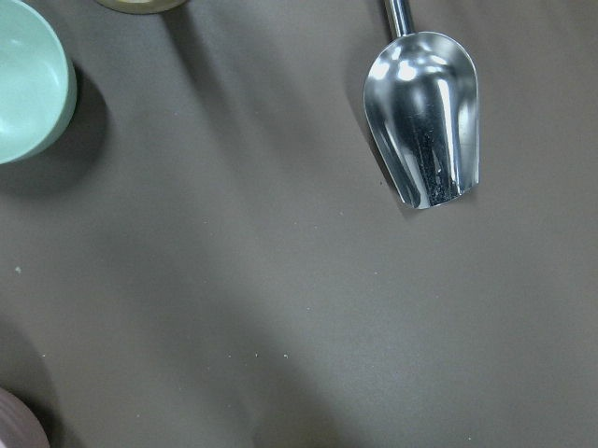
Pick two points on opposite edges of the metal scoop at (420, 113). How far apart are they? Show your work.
Physical size ≈ 14.6 cm
Edges: (419, 33), (423, 208)
Size in pixels = sqrt((423 - 419)^2 + (208 - 33)^2) = 175 px
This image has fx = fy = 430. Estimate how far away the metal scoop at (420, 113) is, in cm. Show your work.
Depth = focal length * physical size / size in pixels = 430 * 14.6 / 175 = 35.9 cm
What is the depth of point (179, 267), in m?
0.394
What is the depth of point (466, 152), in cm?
37.0
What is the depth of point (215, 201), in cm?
39.3
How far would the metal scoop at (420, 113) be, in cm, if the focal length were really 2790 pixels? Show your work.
Depth = focal length * physical size / size in pixels = 2790 * 14.6 / 175 = 232.8 cm
